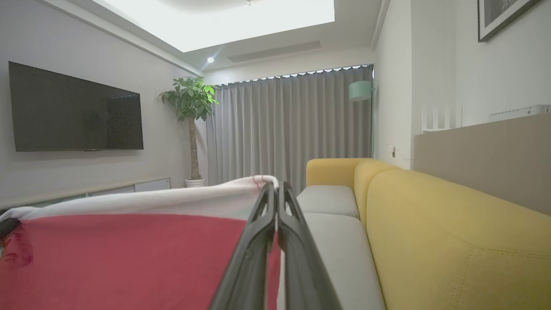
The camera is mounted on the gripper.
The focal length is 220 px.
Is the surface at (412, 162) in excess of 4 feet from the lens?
Yes
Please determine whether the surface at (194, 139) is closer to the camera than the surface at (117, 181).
No
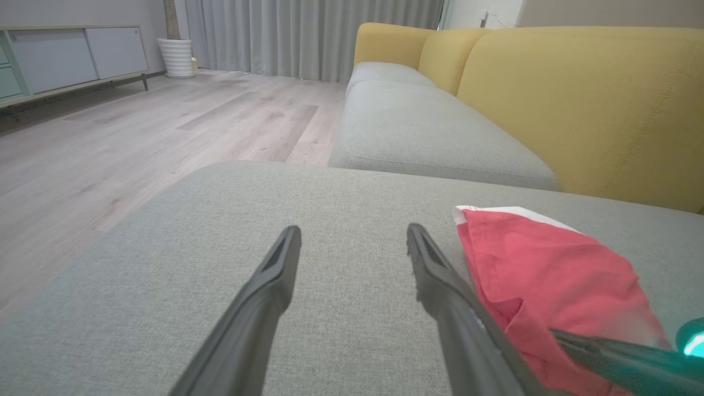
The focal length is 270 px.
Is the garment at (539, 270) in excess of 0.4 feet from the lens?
Yes
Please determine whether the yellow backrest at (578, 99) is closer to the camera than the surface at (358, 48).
Yes
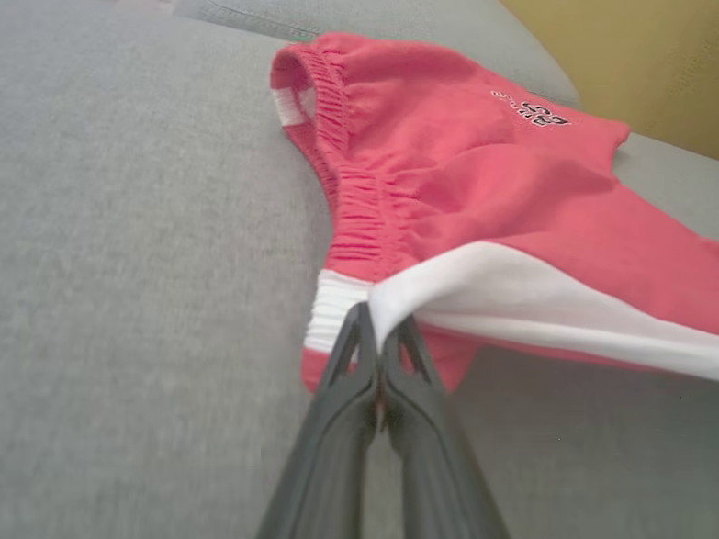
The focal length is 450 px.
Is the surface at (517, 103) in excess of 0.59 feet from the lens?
Yes
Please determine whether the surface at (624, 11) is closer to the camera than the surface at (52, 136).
No
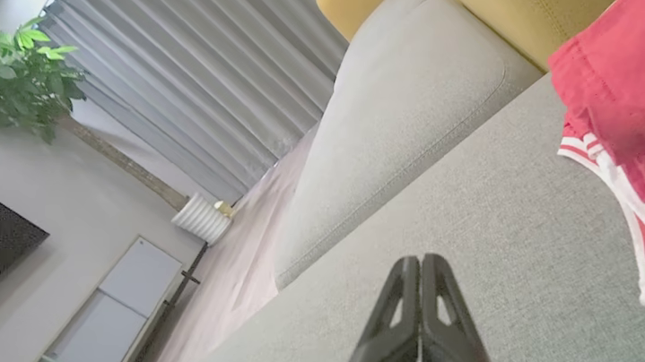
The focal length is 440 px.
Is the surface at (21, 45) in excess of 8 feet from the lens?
Yes
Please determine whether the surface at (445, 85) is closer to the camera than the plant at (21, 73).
Yes
